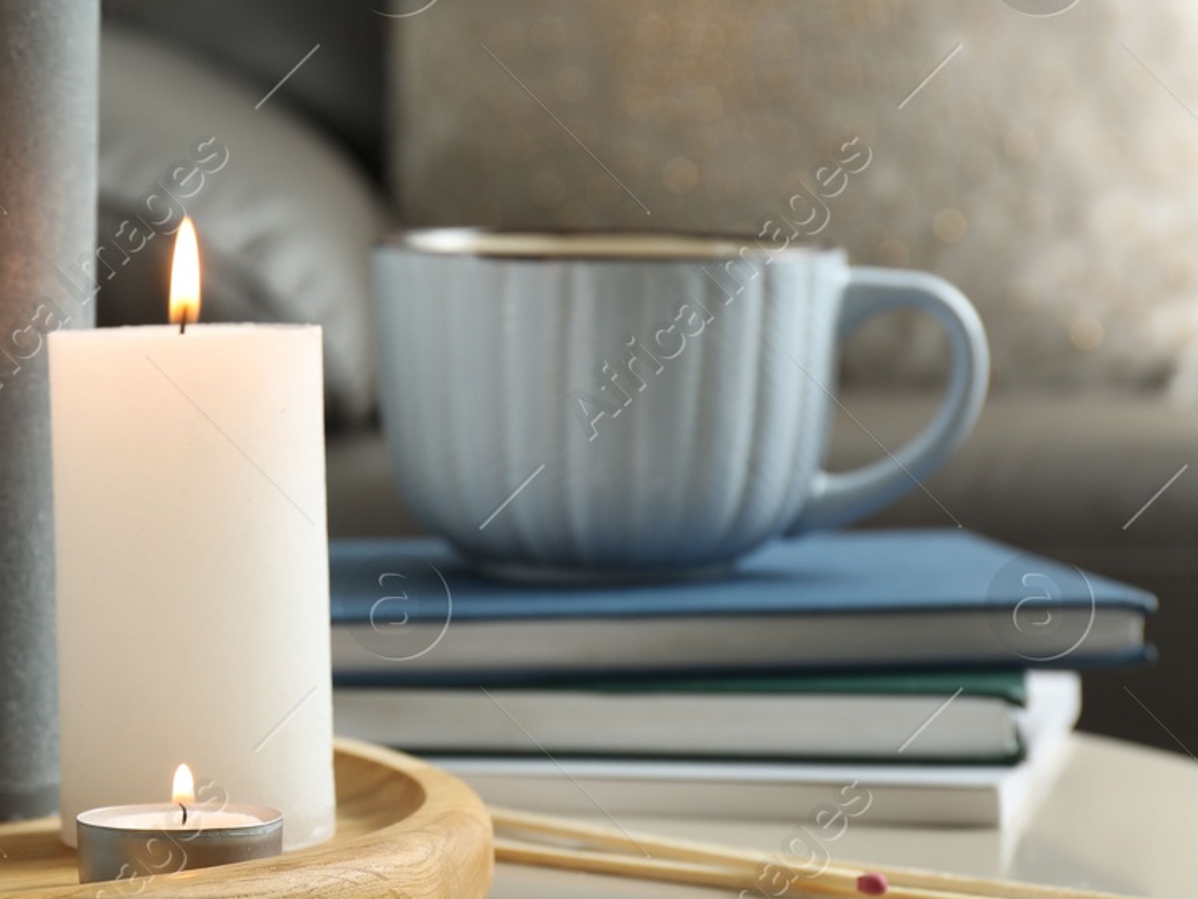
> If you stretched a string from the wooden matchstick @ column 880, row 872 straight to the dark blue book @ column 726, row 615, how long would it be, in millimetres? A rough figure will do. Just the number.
110
